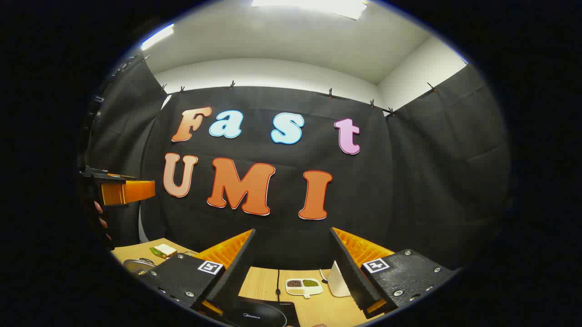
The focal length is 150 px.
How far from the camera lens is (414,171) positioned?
2.026ft

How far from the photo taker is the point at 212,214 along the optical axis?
657 mm

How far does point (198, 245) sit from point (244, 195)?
493 mm

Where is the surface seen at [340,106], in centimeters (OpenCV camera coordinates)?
(33.2, -47.2, 87.6)

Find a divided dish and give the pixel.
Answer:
[303, 286]

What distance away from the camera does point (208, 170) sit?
68.6 centimetres

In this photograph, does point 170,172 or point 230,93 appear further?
point 230,93

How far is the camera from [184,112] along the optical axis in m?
0.727

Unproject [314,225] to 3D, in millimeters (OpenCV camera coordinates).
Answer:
(114, 337, 671)

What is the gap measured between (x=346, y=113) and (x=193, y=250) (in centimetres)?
140.0

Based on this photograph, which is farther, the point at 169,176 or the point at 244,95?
the point at 244,95

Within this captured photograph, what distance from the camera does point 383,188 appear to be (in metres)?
0.739

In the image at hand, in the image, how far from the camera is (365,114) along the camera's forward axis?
2.851ft

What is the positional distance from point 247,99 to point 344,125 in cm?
65.0

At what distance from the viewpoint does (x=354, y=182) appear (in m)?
0.736

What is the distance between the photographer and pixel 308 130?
79.7cm

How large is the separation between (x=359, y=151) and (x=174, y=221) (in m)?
1.180
